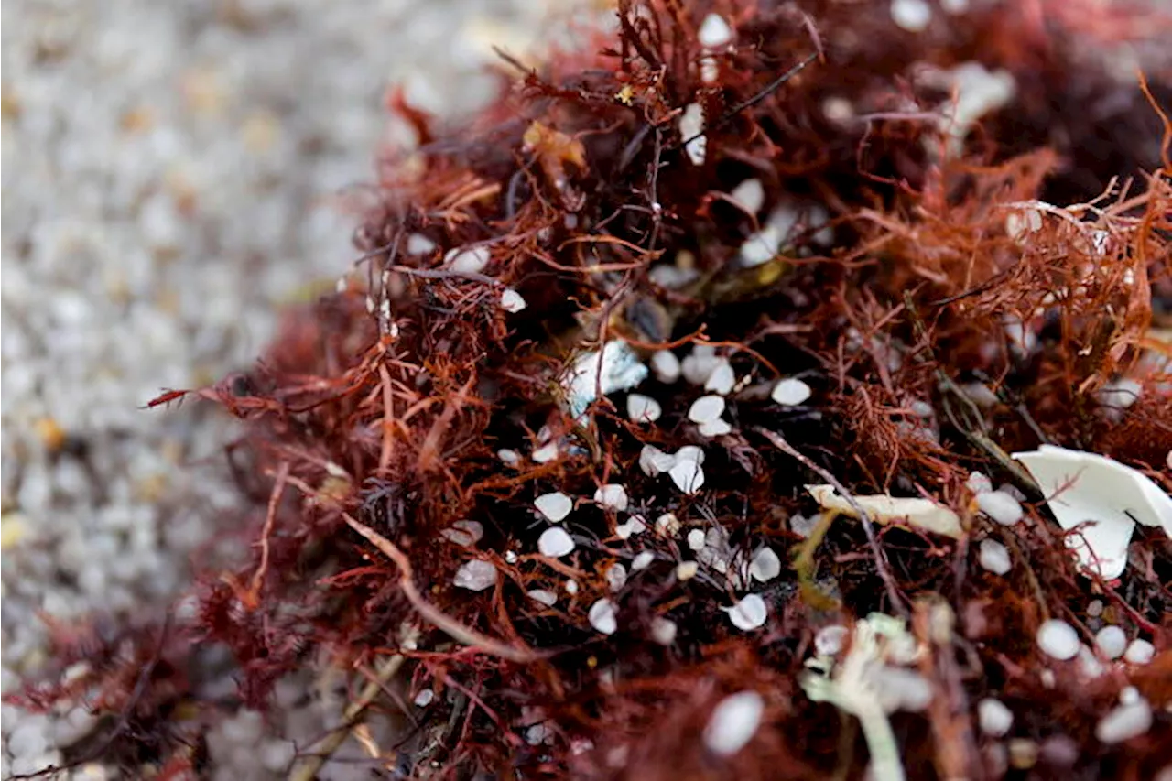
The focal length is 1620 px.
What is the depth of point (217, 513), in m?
0.273
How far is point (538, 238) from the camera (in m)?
0.243
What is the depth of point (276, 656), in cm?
24.1
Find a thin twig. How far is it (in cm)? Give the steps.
Position in the image: (434, 611)
Edges: (342, 517), (526, 663)
Size in the image = √((526 − 342)² + (663 − 517)²) = 235 px
Physical size ≈ 3.0 cm
Depth = focal length × physical size ÷ size in the image = 1620 × 3.0 ÷ 235 = 20.7 cm
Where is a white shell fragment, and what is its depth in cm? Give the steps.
Position in the image: (892, 510)
Edges: (807, 489), (959, 523)
Size in the image = √((959 − 807)² + (523 − 489)²) = 156 px
Physical size ≈ 2.2 cm
Depth = focal length × physical size ÷ size in the image = 1620 × 2.2 ÷ 156 = 22.8 cm
